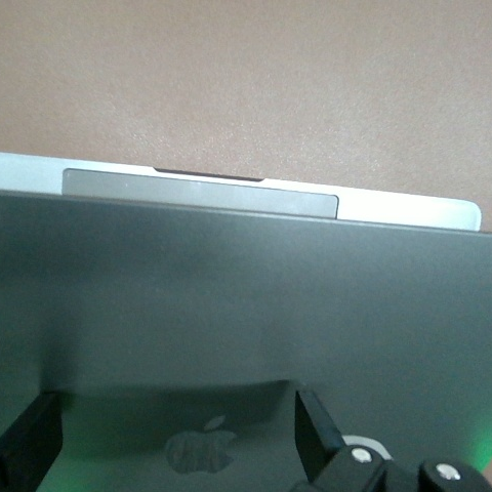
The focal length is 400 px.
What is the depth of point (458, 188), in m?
0.22
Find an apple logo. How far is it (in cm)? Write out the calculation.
Location: (203, 450)
Edge pixels: (169, 464), (236, 436)
Span in the image = √((236 − 169)² + (464 − 436)²) = 73 px
Real span ≈ 3.1 cm
Depth = focal length × real span / span in the image = 400 × 3.1 / 73 = 17.0 cm
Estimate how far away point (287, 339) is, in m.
0.15
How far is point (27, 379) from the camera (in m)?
0.14
